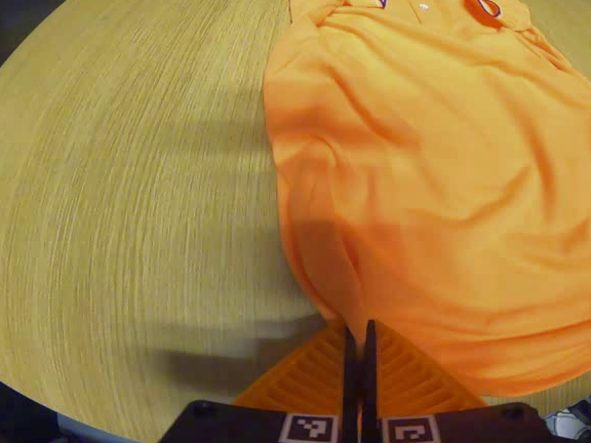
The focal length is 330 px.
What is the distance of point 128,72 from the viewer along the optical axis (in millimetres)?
230

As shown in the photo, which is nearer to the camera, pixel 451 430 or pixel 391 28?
pixel 451 430

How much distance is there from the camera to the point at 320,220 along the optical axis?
171 millimetres

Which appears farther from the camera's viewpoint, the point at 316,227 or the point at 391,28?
the point at 391,28

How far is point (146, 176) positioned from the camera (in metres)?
0.193

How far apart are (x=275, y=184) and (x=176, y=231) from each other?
0.065 meters

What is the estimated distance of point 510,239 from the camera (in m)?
0.161

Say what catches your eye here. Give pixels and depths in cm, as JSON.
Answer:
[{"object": "orange polo shirt", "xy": [441, 162], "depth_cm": 18.1}, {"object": "wooden table", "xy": [91, 184], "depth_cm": 19.3}]

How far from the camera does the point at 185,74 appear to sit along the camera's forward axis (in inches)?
8.81

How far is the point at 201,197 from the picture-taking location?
18.6 cm

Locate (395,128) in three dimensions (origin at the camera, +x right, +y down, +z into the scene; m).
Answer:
(0.061, -0.066, 0.189)

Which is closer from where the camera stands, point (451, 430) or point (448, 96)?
point (451, 430)

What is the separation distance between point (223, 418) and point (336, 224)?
0.400 feet

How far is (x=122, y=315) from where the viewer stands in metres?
0.164

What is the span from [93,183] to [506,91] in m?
0.313

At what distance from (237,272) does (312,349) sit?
6.4 cm

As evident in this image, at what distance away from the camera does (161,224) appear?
0.597 ft

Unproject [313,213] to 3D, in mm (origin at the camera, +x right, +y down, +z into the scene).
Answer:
(9, -5, 173)
